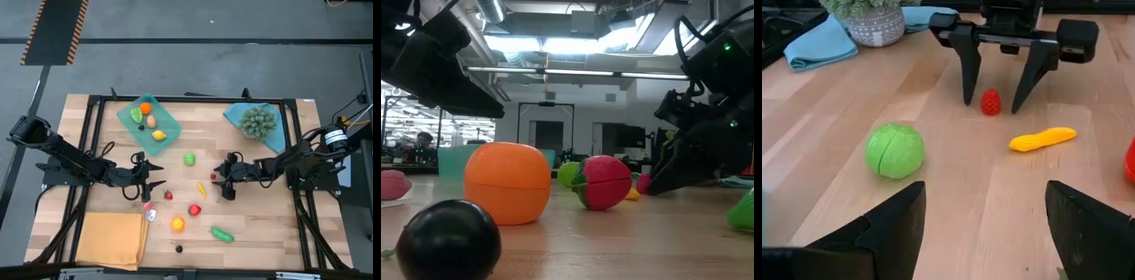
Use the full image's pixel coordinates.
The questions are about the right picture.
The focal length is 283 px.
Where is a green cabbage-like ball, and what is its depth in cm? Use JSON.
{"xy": [895, 150], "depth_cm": 23.0}
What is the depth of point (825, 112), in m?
0.340
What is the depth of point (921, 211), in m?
0.096
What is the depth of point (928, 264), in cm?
19.2
